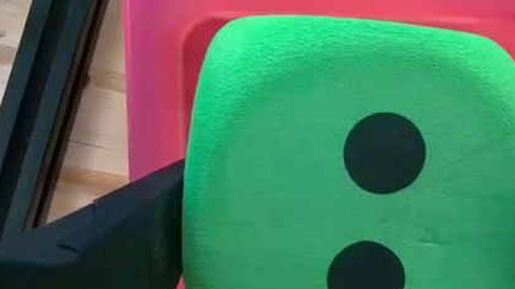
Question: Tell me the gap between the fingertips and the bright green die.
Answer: 0.027 m

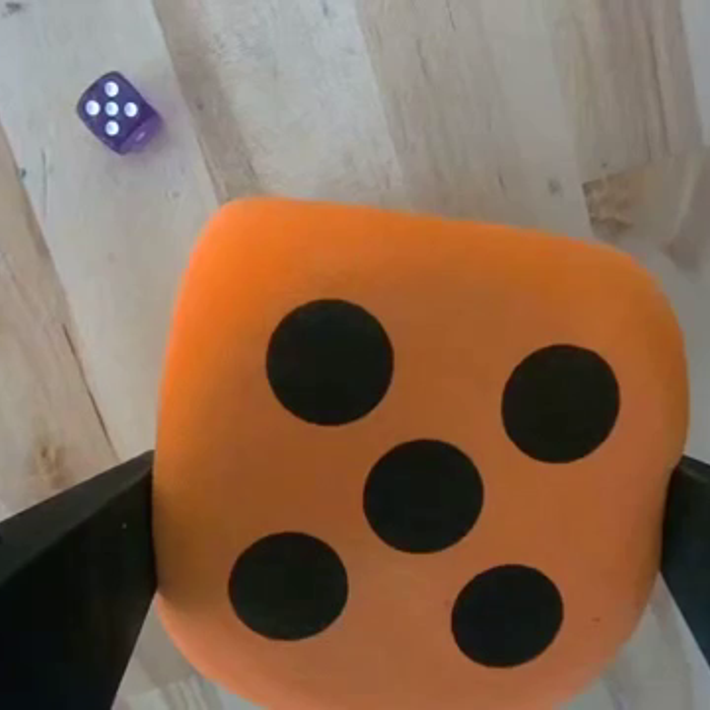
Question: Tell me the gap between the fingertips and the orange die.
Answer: 0.017 m

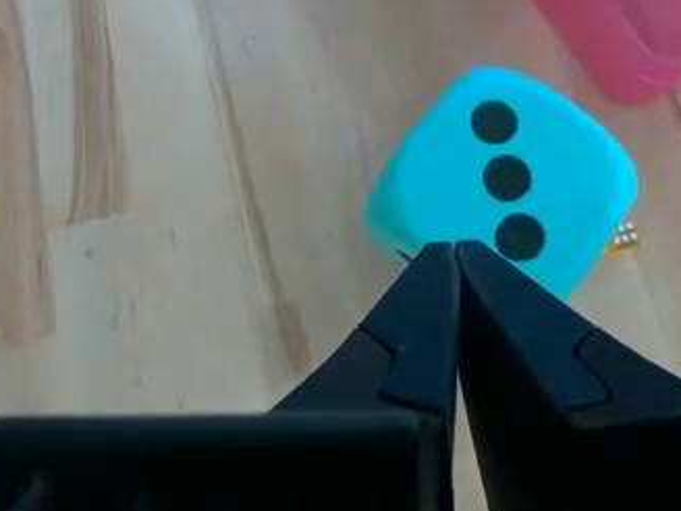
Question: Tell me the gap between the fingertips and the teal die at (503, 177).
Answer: 0.135 m

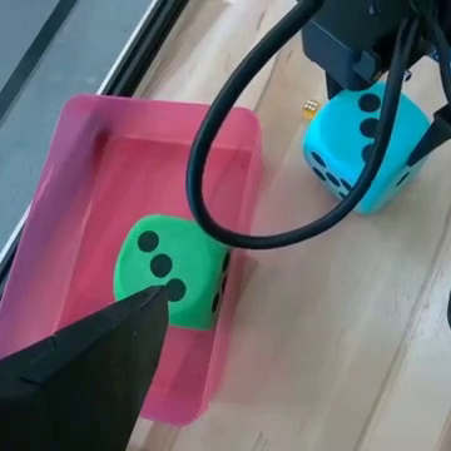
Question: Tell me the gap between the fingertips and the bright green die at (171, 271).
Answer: 0.210 m

